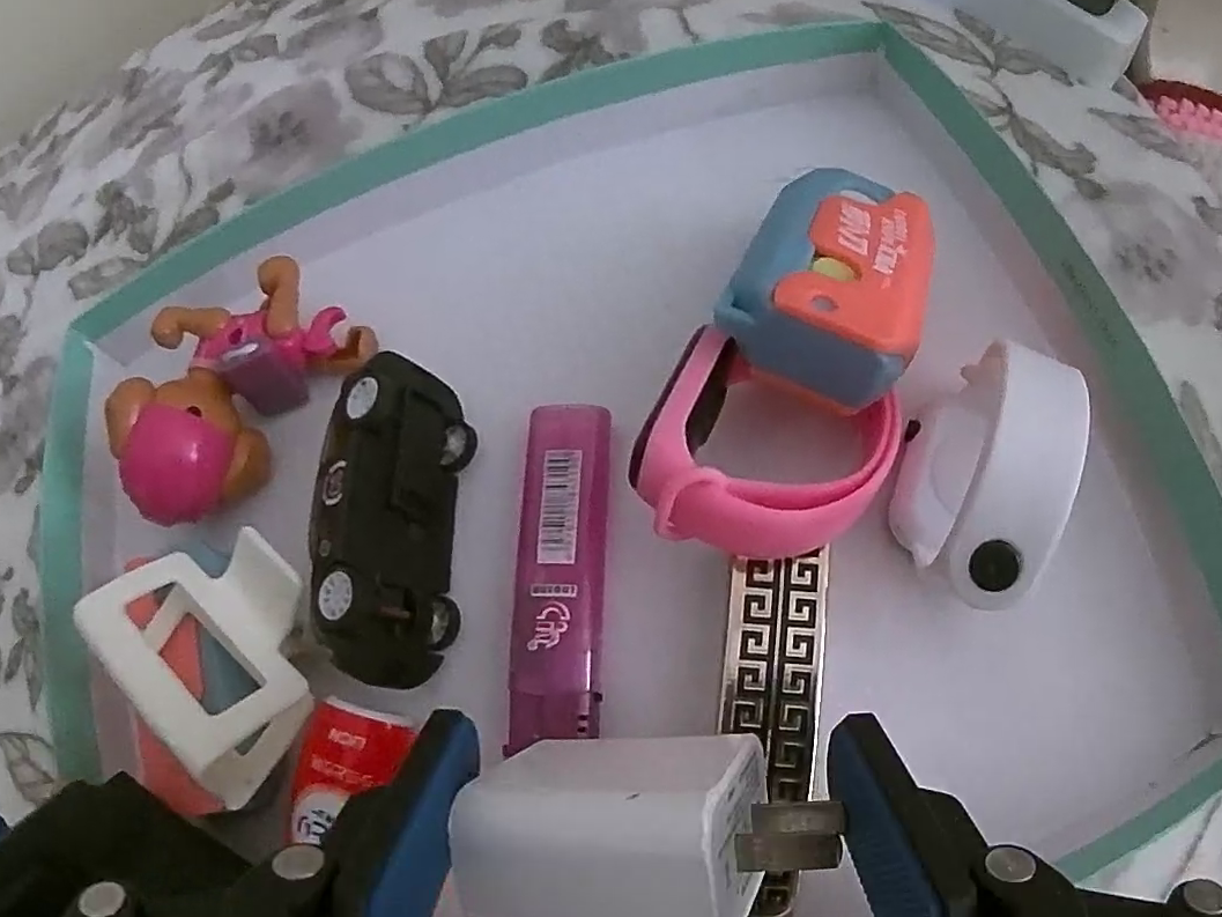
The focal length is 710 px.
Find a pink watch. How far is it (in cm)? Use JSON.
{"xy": [745, 517], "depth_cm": 13.0}
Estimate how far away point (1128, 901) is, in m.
0.067
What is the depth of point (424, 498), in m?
0.155
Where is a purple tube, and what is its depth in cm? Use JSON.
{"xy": [558, 596], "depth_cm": 15.2}
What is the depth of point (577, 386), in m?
0.179
